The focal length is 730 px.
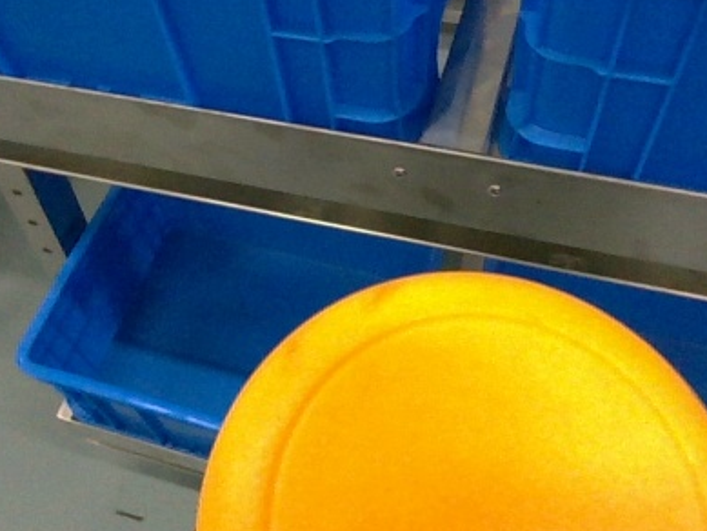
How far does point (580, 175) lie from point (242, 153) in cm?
20.8

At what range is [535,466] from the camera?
0.250 feet

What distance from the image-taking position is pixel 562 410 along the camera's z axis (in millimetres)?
77

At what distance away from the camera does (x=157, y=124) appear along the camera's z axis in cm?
46.7

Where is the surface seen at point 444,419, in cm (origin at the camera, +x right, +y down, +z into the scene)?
(1.0, 1.7, 7.9)

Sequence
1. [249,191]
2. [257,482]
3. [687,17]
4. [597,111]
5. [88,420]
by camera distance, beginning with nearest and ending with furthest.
[257,482] < [687,17] < [597,111] < [249,191] < [88,420]

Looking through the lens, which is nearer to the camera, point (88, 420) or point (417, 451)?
point (417, 451)

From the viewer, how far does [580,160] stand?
40.2cm

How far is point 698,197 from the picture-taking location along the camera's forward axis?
1.247ft

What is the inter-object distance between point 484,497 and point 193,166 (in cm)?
44.4

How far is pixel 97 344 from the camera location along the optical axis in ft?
3.051

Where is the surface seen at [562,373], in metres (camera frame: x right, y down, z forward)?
(0.022, 0.012, 0.078)

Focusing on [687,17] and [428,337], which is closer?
[428,337]

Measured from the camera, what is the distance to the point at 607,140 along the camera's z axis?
0.388 meters

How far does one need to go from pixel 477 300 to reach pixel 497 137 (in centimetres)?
36.6

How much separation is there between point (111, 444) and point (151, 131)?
0.600 metres

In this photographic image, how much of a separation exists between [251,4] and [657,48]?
200 millimetres

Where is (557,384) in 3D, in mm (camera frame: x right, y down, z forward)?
(22, 13, 78)

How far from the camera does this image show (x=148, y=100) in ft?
1.479

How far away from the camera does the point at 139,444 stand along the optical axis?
2.960 ft

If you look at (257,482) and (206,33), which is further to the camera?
(206,33)

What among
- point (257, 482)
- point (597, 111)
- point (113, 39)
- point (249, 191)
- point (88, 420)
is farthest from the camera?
point (88, 420)

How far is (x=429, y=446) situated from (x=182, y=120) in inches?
16.12
